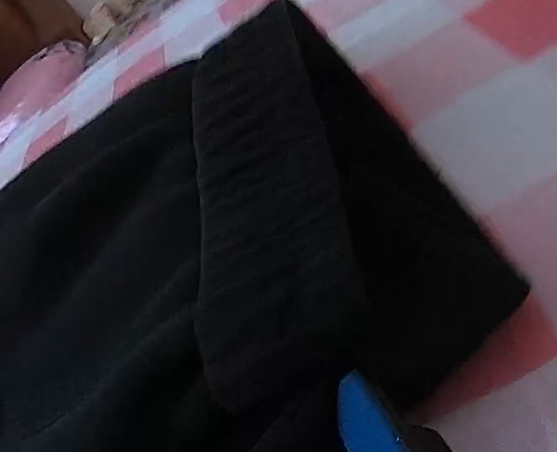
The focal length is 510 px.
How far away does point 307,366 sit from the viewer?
12.8 centimetres

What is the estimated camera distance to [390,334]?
130 mm

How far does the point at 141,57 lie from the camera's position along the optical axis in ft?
1.479

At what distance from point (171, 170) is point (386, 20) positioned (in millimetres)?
145

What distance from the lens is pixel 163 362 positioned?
15.0cm

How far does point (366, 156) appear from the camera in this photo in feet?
0.594

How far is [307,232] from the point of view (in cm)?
14.3

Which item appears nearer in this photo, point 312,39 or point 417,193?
point 417,193

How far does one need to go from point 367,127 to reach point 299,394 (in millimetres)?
108

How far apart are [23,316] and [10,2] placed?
1.633 meters

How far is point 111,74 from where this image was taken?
46.6 cm

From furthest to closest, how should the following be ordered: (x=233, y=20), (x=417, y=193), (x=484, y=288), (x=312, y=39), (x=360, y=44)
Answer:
1. (x=233, y=20)
2. (x=360, y=44)
3. (x=312, y=39)
4. (x=417, y=193)
5. (x=484, y=288)

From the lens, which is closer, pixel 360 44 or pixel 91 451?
pixel 91 451

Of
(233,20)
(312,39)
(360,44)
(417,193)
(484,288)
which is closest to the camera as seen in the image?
(484,288)

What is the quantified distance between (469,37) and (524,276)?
13.0cm

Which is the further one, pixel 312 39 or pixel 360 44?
pixel 360 44

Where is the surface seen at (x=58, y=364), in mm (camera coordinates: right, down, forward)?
(-92, 60, 196)

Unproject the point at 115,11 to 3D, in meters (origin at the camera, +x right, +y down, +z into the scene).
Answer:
(-0.537, -0.759, 1.594)

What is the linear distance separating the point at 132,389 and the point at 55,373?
2.71 inches

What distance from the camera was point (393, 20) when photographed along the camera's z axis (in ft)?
0.849

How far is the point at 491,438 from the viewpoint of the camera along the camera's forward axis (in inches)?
4.50

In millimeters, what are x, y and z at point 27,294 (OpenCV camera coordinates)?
(-125, 35, 232)

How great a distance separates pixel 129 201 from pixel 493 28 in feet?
0.636
